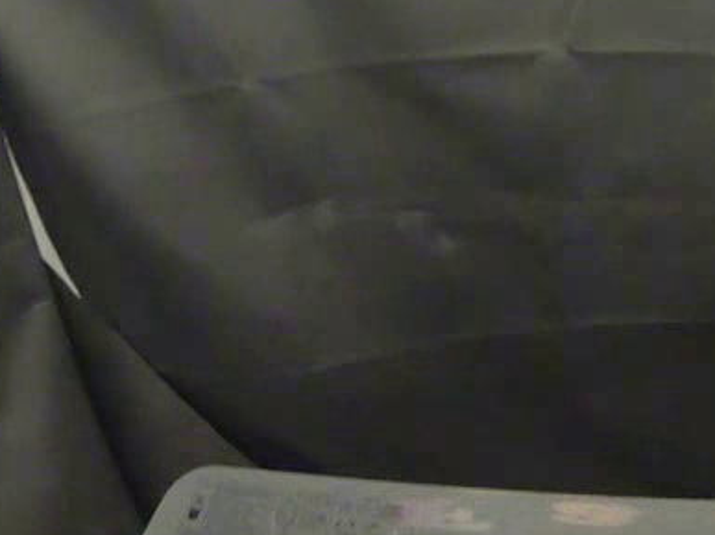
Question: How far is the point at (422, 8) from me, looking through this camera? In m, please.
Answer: 0.381 meters

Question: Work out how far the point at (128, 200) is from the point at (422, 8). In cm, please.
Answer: 28.9 centimeters

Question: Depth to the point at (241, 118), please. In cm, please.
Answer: 43.9 centimeters

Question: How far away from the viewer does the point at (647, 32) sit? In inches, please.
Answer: 14.4 inches

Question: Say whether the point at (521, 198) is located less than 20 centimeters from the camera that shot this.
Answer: no

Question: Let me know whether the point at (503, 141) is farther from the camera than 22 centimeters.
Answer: yes

